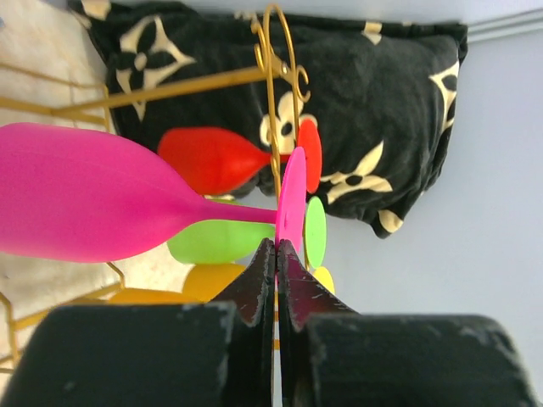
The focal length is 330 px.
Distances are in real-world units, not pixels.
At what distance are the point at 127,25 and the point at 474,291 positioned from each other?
0.83 m

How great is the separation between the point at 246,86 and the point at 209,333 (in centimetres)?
51.2

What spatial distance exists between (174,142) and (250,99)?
184 mm

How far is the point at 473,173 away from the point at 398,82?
0.28 m

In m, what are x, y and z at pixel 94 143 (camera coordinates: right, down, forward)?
(-0.095, -0.032, 0.173)

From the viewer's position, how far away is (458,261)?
72.5cm

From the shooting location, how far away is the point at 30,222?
0.551 ft

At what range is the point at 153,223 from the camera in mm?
174

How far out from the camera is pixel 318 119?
54.0cm

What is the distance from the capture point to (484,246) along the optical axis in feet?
2.31

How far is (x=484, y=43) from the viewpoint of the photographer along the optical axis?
25.84 inches

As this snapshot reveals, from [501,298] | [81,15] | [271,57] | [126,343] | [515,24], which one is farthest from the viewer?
[501,298]

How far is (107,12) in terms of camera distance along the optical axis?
45.4cm

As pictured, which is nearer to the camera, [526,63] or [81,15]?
[81,15]

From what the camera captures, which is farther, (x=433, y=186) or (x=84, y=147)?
(x=433, y=186)

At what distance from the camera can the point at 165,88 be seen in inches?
13.06

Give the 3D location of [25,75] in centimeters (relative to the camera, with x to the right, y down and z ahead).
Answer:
(-30.8, -15.8, 40.3)

